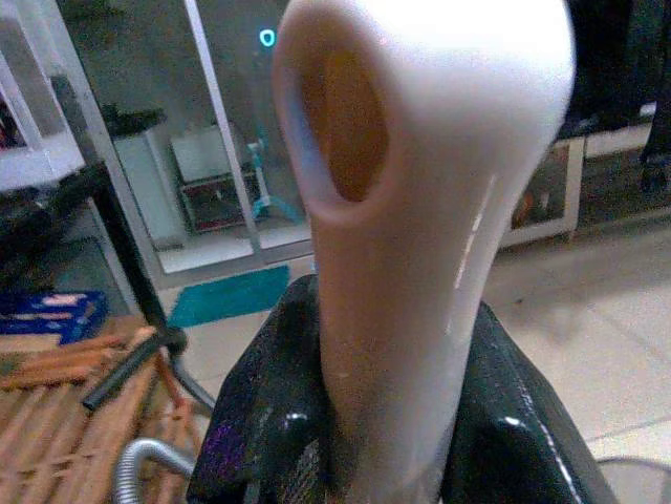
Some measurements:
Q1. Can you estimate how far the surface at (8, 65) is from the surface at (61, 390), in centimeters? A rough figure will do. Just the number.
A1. 77

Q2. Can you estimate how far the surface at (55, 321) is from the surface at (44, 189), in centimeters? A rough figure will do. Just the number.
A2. 37

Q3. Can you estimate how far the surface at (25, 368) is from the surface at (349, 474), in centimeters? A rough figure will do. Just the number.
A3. 94

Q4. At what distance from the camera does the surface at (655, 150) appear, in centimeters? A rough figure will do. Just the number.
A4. 67

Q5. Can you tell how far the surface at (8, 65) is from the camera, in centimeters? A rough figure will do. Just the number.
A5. 97

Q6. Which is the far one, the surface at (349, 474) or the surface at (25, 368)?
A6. surface at (25, 368)

